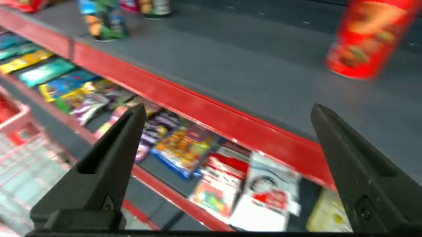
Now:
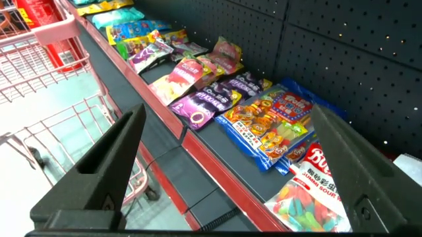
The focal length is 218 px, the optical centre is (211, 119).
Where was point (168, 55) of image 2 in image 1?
[105, 105]
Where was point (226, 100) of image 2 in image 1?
[155, 134]
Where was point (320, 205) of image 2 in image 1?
[218, 190]
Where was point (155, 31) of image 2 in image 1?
[89, 83]
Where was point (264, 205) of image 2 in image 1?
[188, 199]
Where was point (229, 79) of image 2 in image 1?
[156, 116]
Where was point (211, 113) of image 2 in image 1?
[148, 147]
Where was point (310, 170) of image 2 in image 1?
[210, 171]
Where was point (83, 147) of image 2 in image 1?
[37, 194]
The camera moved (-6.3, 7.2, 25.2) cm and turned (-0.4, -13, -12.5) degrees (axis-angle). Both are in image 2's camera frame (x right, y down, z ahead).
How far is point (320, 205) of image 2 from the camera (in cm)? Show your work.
Same point in image 1: (218, 190)
Lens distortion: small
Without the rotation = (218, 190) rotated by (0.4, 13, 12.5) degrees = (252, 195)
Disparity in x = 252 - 320 = -68 px
Pixels from centre = 252 - 211 = 41 px
Depth = (focal length * move right - pixels from centre * move ahead) / disparity = (218 * (-6.3) - 41 * 25.2) / (-68) = (-1373.4 - 1033.2) / (-68) = -2406.6 / (-68) = 35.4 cm
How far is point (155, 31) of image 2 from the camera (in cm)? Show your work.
Same point in image 1: (89, 83)
Lens distortion: small
Without the rotation = (89, 83) rotated by (0.4, 13, 12.5) degrees = (157, 66)
Disparity in y = 66 - 31 = 35 px
Pixels from centre = 66 - 119 = -53 px
Depth = (focal length * move down - pixels from centre * move ahead) / disparity = (218 * 7.2 - (-53) * 25.2) / 35 = (1569.6 - (-1335.6)) / 35 = 2905.2 / 35 = 83.0 cm
